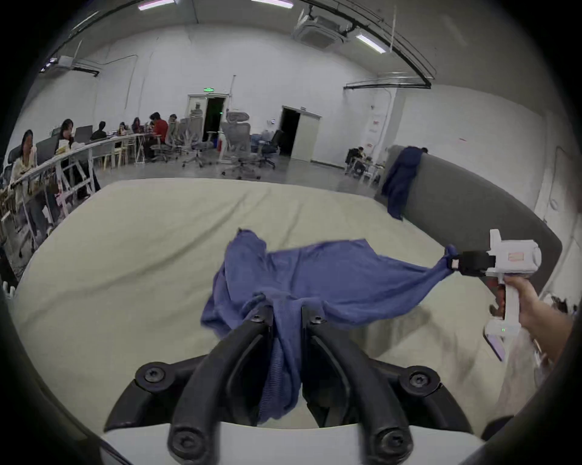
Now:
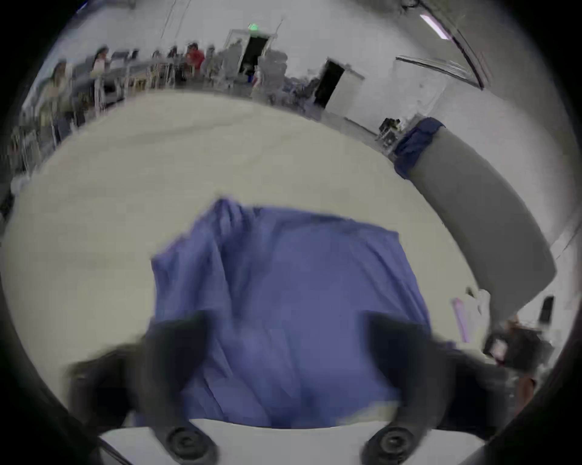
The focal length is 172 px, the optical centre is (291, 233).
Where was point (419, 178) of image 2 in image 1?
[415, 214]
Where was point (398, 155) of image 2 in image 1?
[388, 196]
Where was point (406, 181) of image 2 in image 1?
[404, 222]
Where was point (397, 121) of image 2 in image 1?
[360, 149]
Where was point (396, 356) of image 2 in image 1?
on the gripper
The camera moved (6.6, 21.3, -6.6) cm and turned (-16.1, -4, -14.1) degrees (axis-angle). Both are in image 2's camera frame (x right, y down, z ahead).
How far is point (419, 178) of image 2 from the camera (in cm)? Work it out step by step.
In image 1: (415, 214)
Lens distortion: too large to triangulate
Depth: about 95.2 cm
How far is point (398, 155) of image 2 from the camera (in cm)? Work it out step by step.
In image 1: (388, 196)
Lens distortion: too large to triangulate
Depth: about 105.4 cm
